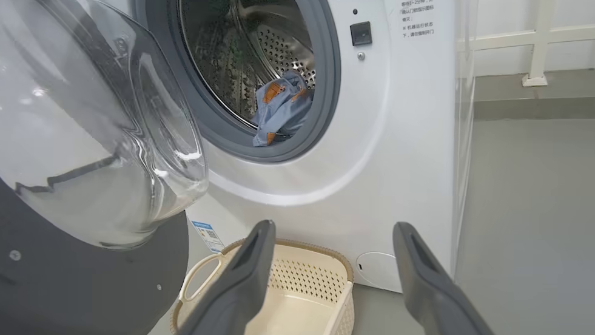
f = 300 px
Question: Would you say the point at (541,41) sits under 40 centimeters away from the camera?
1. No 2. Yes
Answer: 1

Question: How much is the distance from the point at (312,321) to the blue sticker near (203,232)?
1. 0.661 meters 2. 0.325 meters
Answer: 2

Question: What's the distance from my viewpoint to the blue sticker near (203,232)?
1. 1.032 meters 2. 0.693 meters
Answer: 2

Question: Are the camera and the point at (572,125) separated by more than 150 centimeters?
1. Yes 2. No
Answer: 2

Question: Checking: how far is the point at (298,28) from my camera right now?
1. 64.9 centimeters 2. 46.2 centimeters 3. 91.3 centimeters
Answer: 1

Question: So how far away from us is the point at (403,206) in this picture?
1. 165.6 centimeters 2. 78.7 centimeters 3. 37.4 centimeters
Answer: 3

